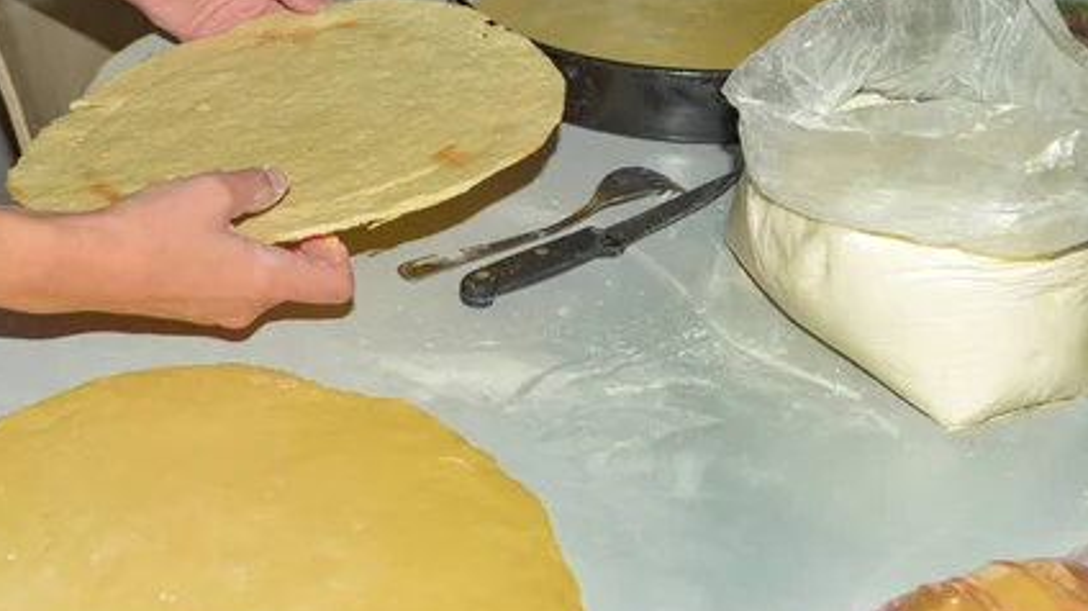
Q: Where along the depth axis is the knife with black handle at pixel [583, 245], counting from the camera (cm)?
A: 101.9 cm
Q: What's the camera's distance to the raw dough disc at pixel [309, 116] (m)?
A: 1.052 m
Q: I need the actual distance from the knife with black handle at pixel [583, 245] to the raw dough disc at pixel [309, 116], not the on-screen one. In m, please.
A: 0.148 m
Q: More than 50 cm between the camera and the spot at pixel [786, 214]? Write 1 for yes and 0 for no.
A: 1
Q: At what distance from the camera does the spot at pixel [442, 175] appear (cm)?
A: 98.2 cm
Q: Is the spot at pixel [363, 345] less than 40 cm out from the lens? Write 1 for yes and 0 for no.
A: 0
